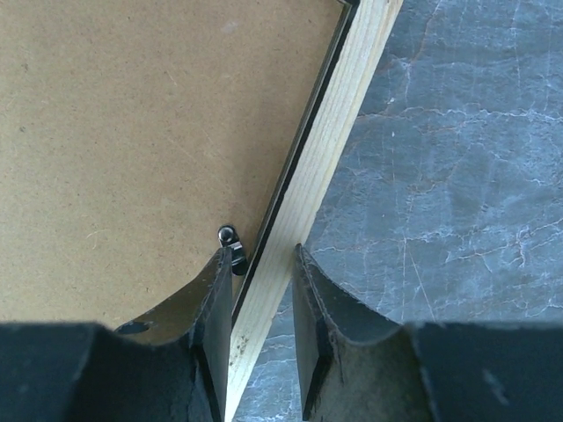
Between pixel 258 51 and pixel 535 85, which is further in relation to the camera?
pixel 535 85

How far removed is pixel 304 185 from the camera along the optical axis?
5.60 inches

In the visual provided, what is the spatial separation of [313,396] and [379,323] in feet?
0.067

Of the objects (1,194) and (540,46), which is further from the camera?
(540,46)

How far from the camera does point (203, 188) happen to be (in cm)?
14.4

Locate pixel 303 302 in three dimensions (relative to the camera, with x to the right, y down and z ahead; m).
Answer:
(0.006, 0.023, 0.095)

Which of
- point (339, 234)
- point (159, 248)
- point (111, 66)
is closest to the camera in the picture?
point (111, 66)

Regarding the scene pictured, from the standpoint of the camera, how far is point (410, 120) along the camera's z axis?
17.0cm

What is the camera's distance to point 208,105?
0.448ft

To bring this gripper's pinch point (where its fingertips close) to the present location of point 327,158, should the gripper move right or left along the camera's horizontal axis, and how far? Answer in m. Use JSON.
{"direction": "right", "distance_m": 0.024}

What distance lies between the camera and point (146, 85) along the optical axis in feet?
0.424

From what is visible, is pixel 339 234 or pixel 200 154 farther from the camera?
pixel 339 234

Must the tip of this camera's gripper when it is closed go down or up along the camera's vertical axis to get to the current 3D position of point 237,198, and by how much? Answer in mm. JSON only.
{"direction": "up", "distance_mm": 22}

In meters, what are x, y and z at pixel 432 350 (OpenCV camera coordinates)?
(0.013, 0.012, 0.033)

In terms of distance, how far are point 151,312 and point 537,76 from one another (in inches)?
7.79

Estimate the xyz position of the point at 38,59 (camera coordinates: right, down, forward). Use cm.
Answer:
(-7.9, -4.9, 11.9)

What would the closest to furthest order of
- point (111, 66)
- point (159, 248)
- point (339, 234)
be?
point (111, 66)
point (159, 248)
point (339, 234)

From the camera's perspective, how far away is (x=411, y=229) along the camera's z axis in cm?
18.5

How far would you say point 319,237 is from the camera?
173 millimetres

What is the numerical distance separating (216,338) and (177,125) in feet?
0.264

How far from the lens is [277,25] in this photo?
0.446ft

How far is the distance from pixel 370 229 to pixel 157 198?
97mm

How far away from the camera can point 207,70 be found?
0.133m

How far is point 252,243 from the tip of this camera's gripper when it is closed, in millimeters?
8

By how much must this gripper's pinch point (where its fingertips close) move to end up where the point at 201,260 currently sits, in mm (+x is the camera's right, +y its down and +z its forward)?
(-25, 3, 2)

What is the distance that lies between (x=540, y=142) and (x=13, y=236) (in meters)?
0.235
